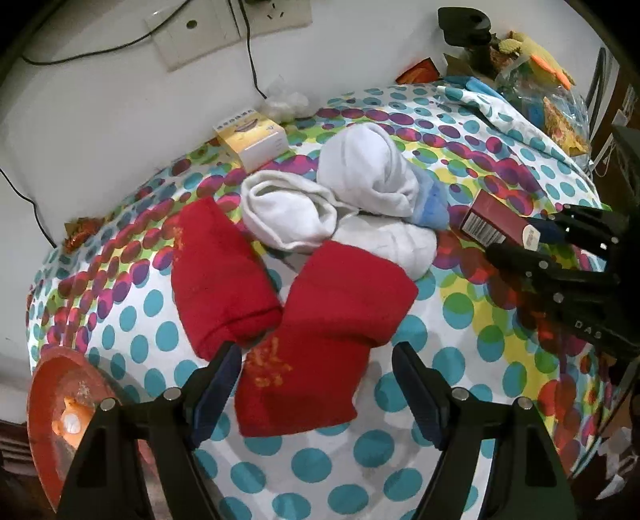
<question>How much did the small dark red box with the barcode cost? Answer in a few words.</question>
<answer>Can't tell from the photo.</answer>
<question>what depth is the spot at (x=368, y=176) at
Answer in centimetres.</question>
<answer>Depth: 10.3 centimetres.</answer>
<question>Quick one: depth of the yellow-white box at (x=252, y=138)? Answer in centimetres.</question>
<answer>The camera is 19.3 centimetres from the yellow-white box at (x=252, y=138).</answer>
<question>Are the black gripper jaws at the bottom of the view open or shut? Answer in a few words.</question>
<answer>They are open.</answer>
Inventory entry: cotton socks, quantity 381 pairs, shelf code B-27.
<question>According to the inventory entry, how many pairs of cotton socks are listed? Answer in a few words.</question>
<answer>381 pairs</answer>
<question>What's the depth of the red sock at (x=328, y=336) in this frame? Answer in centimetres.</question>
<answer>Around 9.6 centimetres.</answer>
<question>farther from camera: pixel (x=226, y=424) or pixel (x=423, y=367)?</question>
<answer>It would be pixel (x=226, y=424).</answer>
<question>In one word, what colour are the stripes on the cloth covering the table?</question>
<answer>Dotted; it has coloured dots, not stripes.</answer>
